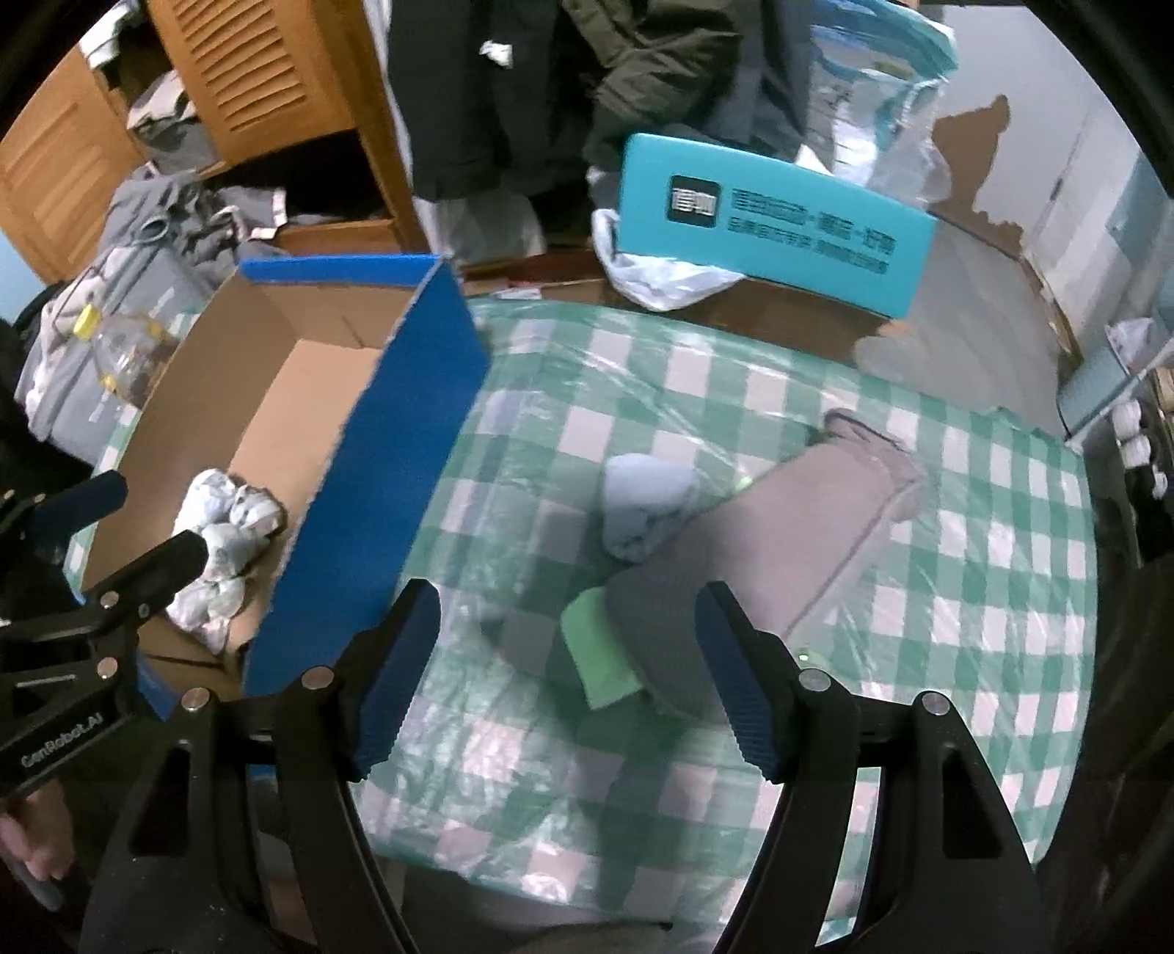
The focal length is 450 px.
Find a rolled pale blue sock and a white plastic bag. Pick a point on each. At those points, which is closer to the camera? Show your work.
Rolled pale blue sock: pixel (645, 503), depth ~ 23.9 cm
White plastic bag: pixel (660, 275), depth ~ 44.3 cm
Depths: 23.9 < 44.3
Closer: rolled pale blue sock
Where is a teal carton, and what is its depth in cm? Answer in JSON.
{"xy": [770, 221], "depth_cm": 37.3}
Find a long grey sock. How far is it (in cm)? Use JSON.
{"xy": [770, 543], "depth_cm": 22.0}
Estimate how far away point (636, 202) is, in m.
0.402
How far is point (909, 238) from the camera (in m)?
0.329
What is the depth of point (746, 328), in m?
0.517
